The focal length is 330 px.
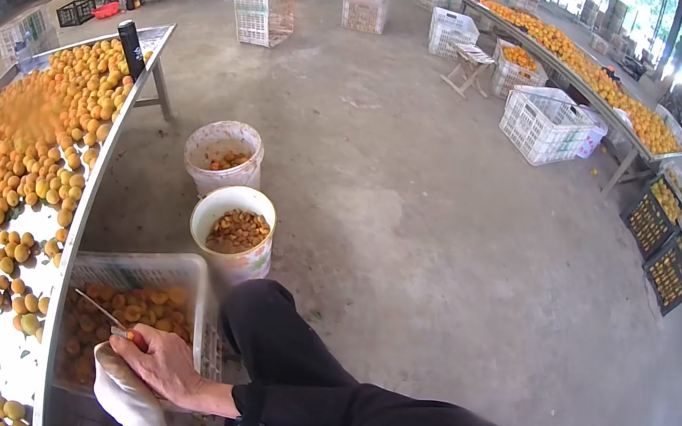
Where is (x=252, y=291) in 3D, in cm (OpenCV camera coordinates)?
(-13.3, 12.2, 48.3)

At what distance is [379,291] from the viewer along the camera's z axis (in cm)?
99.9

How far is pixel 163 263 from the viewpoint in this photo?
699 millimetres

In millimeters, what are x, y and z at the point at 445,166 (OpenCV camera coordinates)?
(466, -199, 1399)

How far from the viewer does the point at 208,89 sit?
1588 millimetres

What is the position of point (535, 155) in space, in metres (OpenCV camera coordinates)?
(1.006, -0.272, 1.441)

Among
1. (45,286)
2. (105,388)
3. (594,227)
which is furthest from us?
(594,227)

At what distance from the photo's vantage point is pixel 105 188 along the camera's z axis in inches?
45.79

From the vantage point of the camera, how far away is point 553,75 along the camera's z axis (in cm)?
238.6

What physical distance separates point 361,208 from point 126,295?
85.2cm

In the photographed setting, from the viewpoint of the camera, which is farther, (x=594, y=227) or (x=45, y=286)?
(x=594, y=227)

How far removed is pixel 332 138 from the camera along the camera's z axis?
1449 millimetres

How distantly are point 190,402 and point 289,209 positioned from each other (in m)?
0.913

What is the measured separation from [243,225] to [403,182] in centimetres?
70.5

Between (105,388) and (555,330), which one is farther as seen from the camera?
(555,330)

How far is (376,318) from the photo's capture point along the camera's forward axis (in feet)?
3.060

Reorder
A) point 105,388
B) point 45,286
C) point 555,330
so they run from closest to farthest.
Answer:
point 105,388 → point 45,286 → point 555,330

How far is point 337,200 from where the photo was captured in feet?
4.026

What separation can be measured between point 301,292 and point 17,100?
1405mm

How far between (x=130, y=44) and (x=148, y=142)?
0.589 m

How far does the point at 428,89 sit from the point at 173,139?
4.781 feet

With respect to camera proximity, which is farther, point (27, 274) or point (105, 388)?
point (27, 274)

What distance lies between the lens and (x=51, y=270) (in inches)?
18.42
